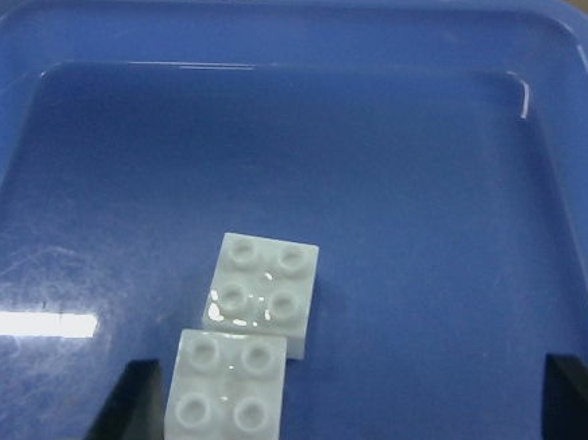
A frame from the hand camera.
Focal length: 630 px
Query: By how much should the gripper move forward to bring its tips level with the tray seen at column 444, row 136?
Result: 11.0 centimetres from the fingertips.
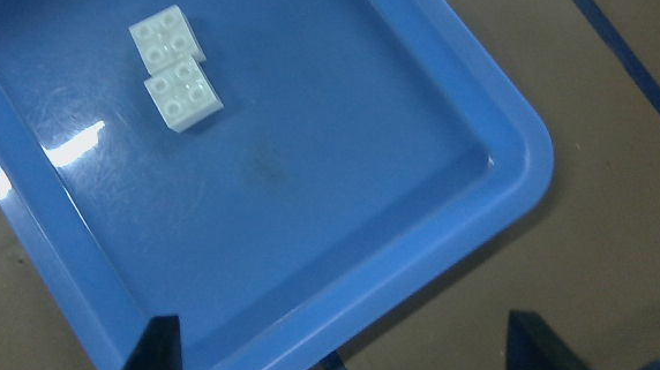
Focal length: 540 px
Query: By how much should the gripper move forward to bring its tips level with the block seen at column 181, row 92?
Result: 15.8 centimetres from the fingertips.
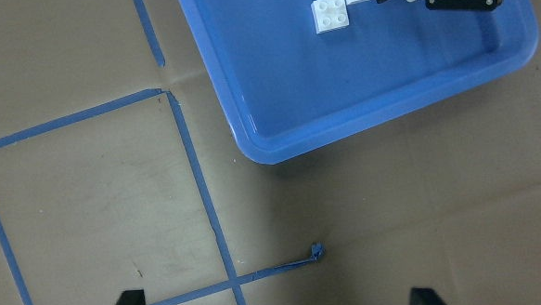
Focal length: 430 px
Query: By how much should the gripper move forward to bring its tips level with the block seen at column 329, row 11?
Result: 31.1 centimetres from the fingertips.
